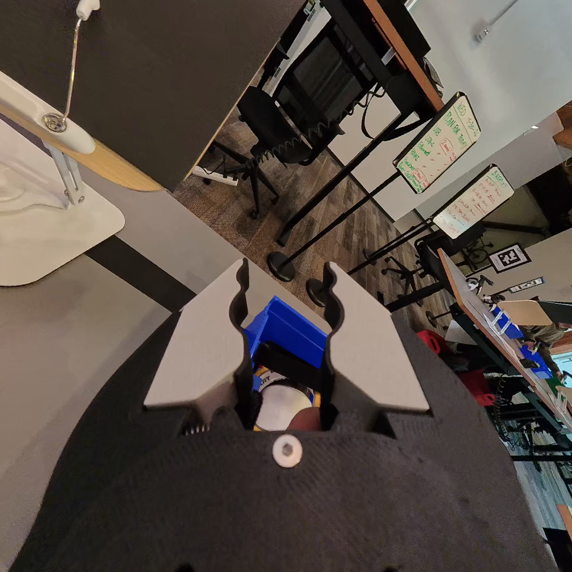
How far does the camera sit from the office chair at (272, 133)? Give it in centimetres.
around 140.0 centimetres

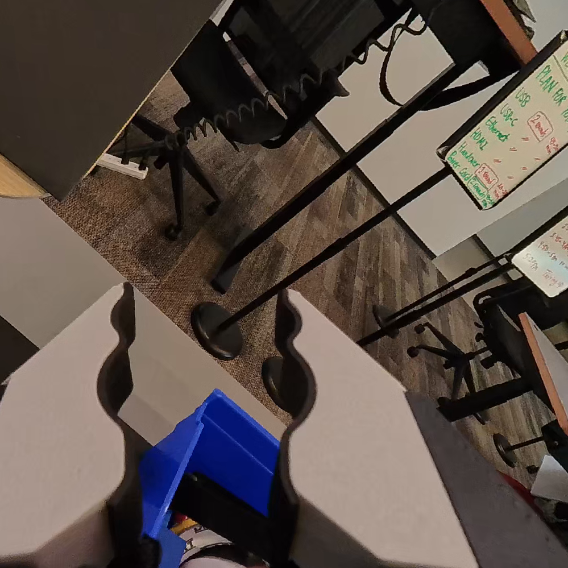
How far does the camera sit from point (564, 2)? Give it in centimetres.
around 380.6 centimetres

